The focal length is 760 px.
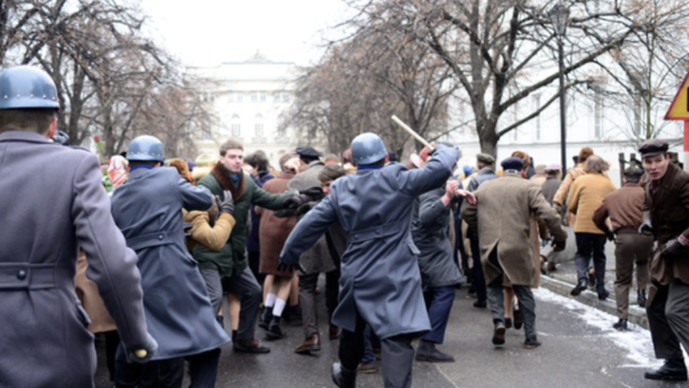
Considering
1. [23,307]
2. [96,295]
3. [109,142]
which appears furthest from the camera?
[109,142]

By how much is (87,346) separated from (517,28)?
45.6ft

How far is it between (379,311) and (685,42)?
40.8ft

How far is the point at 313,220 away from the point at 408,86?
1741 cm

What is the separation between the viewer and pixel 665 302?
6234mm

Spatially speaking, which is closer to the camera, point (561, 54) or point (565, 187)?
point (565, 187)

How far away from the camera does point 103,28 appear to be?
1440 centimetres

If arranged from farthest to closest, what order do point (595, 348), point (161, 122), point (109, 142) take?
point (109, 142) → point (161, 122) → point (595, 348)

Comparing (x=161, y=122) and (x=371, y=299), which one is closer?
(x=371, y=299)

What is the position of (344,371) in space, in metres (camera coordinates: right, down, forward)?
(0.00, 1.29, 5.49)

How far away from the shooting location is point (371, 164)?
5.25 m

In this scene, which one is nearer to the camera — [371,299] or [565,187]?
[371,299]

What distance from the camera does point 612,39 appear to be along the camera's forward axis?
14.4m

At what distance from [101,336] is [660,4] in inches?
456

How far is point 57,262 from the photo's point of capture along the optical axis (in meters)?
2.74

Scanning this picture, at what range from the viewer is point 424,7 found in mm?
13881

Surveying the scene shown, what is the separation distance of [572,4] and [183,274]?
11.4 meters

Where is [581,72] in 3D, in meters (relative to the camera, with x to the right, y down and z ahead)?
(6.49, -3.32, 20.65)

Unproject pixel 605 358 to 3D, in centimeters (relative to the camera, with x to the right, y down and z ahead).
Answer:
(250, 157, 721)

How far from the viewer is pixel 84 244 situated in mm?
2728

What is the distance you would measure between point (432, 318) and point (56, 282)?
189 inches

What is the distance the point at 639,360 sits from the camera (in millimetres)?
7070

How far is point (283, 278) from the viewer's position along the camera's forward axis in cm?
845
